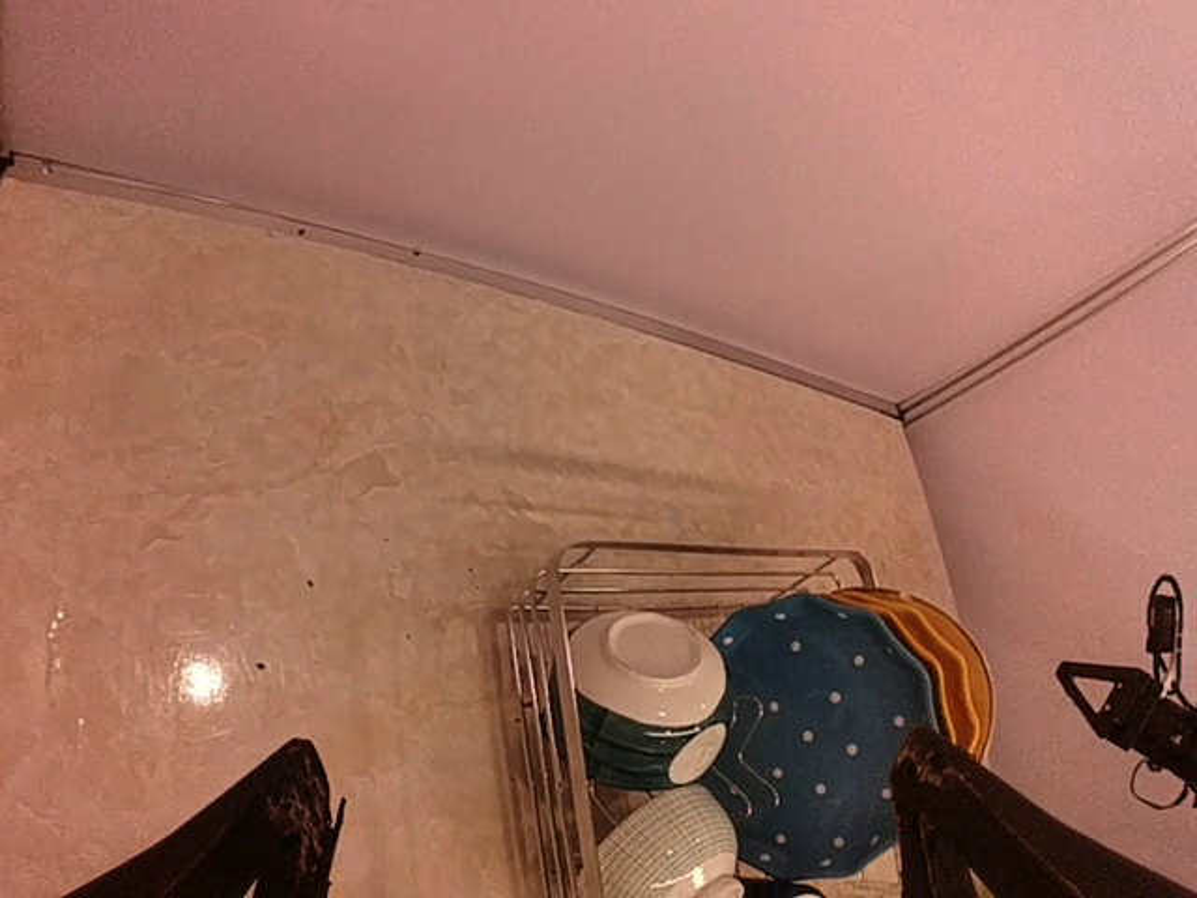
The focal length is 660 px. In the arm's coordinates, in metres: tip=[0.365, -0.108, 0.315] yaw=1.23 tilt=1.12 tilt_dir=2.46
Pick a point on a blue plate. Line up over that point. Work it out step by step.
Blue plate: at (829, 693)
Going straight down, the gripper lands at: (297, 788)
Error right in the image ≈ 0.299 m
Error up in the image ≈ 0.068 m
Image right, in the arm's axes = (cos(yaw), sin(yaw)) = (cos(1.23), sin(1.23)) = (0.334, 0.942)
Image up, in the arm's axes = (-sin(yaw), cos(yaw)) = (-0.942, 0.334)
Move = error right × image right + error up × image up = 0.299 × (0.334, 0.942) + 0.068 × (-0.942, 0.334) = (0.036, 0.304) m
New position = tip + move = (0.365, -0.108) + (0.036, 0.304) = (0.401, 0.196) m
Length of the move = √(0.036² + 0.304²) = 0.306 m
Lined up already (within 0.02 m)? 0.306 ≥ 0.02, so no
